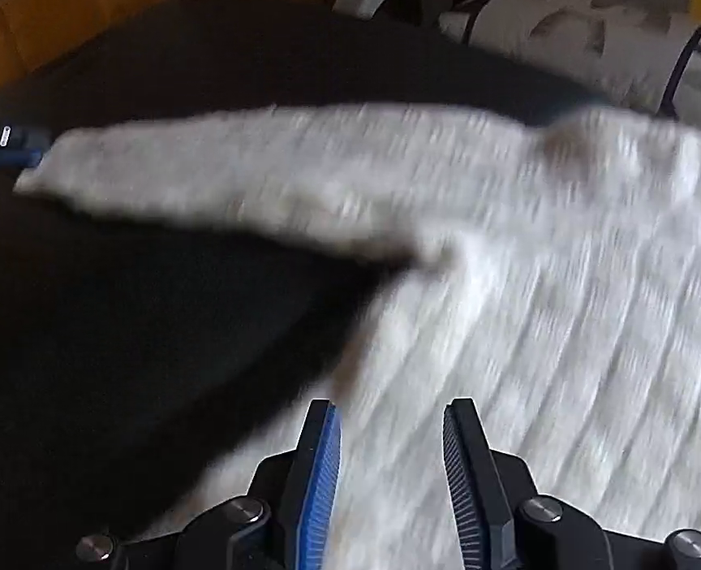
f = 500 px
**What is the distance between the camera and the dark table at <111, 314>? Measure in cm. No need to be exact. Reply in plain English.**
Approximately 25 centimeters.

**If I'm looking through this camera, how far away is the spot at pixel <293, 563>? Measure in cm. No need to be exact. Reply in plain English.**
7 centimeters.

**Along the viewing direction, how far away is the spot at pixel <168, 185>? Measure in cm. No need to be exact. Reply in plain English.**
Its depth is about 30 centimeters.

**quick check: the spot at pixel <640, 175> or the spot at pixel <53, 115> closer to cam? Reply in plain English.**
The spot at pixel <640, 175> sits closer.

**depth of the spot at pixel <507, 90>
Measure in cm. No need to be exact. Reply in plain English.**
34 centimeters.

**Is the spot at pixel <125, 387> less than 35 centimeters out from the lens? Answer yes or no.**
Yes

